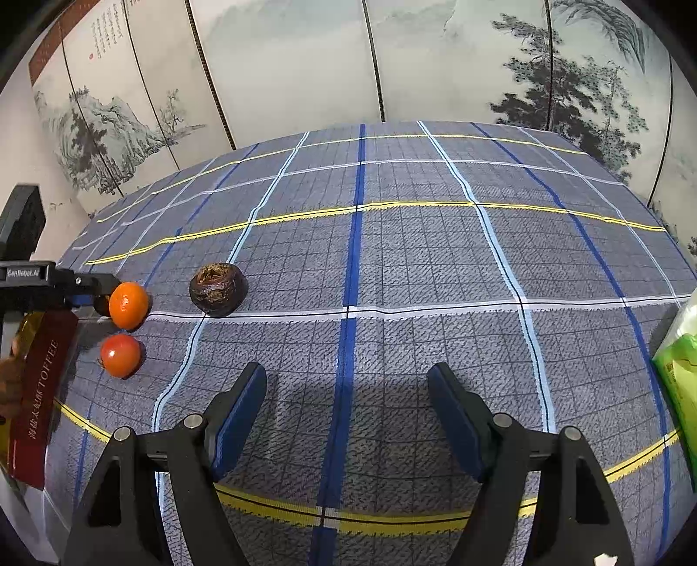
<question>Taking depth into account, what's the distance between the spot at (165, 387) and the brown fruit @ (218, 290) (mm)?</question>
<answer>About 76 millimeters</answer>
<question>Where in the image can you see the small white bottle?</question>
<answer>No small white bottle in view</answer>
<question>Tell me how far into the scene the spot at (248, 271) sits, measured from the camera. In mm, please.</question>
<answer>About 196 millimeters</answer>
<question>What's the distance to the spot at (145, 232) from the camera position (mm)?</question>
<answer>About 307 millimeters</answer>
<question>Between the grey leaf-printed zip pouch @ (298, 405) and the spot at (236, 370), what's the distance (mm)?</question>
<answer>No grey leaf-printed zip pouch in view</answer>
